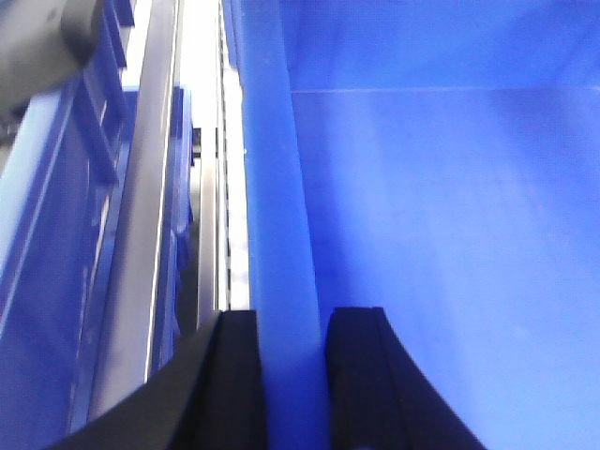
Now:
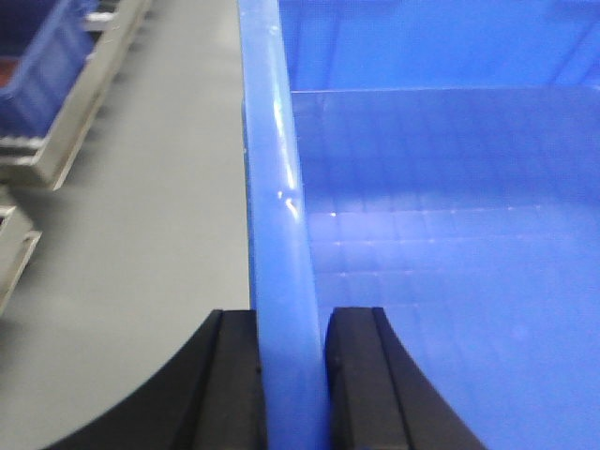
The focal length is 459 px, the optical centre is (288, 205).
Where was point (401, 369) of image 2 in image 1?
[400, 369]
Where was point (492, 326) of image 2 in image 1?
[491, 326]
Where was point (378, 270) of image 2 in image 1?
[377, 270]
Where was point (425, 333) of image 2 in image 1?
[424, 332]
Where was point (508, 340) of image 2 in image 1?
[507, 340]
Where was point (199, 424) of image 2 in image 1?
on the gripper
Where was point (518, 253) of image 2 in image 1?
[518, 253]
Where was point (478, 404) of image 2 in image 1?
[477, 403]
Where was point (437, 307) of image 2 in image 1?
[436, 306]
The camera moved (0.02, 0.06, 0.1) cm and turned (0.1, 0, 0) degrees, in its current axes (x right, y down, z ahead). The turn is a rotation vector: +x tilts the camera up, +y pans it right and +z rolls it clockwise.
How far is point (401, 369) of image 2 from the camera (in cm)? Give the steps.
Match in image 1: (400, 369)
Lens distortion: small
Corrected for the turn = (400, 369) rotated by (-0.1, 0, 0) degrees = (400, 370)
Disparity in x = 400 − 401 = -1 px, too small to triangulate
Estimated depth ≈ 8.5 cm
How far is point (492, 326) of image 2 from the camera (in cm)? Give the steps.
Match in image 1: (491, 326)
Lens distortion: small
Corrected for the turn = (491, 326) rotated by (-0.1, 0, 0) degrees = (491, 327)
Disparity in x = 491 − 492 = -1 px, too small to triangulate
Estimated depth ≈ 27.3 cm
